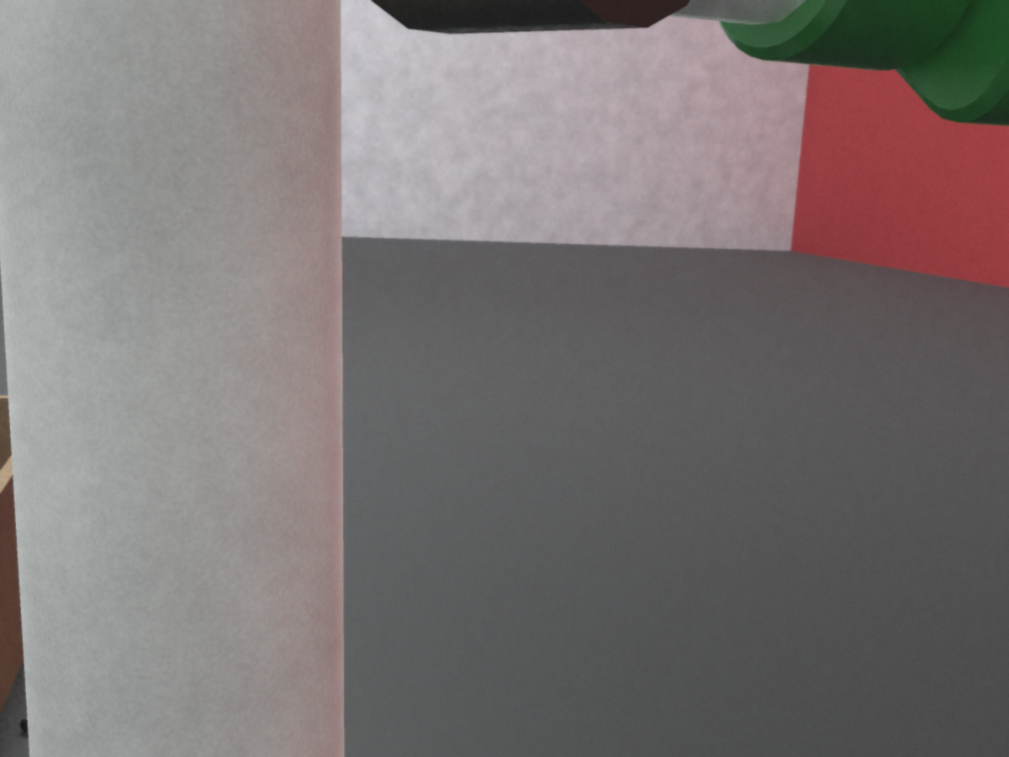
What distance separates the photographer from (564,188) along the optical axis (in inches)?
172.48

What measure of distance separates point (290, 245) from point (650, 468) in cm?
117.1

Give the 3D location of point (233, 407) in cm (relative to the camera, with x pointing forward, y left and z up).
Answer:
(17.0, 3.5, -0.4)

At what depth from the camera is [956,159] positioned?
12.990 ft

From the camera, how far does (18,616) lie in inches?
29.28

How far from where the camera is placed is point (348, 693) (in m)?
0.746

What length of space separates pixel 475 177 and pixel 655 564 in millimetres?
3343

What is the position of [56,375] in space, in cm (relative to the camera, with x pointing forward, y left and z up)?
(16.9, 5.8, 0.0)

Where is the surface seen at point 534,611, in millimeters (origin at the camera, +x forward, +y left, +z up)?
(898, -20, -160)

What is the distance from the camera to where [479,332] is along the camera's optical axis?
2.207 metres

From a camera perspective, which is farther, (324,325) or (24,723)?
(24,723)

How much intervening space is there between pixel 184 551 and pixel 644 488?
1.092m

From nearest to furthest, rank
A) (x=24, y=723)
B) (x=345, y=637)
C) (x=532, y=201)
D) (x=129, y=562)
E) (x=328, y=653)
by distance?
(x=129, y=562), (x=328, y=653), (x=24, y=723), (x=345, y=637), (x=532, y=201)

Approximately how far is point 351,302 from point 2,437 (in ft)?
5.268

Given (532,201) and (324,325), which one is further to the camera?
(532,201)

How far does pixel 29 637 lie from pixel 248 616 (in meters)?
0.033

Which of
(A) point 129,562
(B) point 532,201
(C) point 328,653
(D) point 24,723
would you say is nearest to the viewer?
(A) point 129,562

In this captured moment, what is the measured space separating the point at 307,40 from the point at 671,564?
0.883 m

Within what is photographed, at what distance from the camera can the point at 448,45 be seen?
4140 mm

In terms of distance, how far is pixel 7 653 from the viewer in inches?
28.07

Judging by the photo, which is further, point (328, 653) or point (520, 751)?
point (520, 751)

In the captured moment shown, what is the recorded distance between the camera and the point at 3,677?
2.302 ft

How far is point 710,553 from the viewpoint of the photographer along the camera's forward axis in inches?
41.43
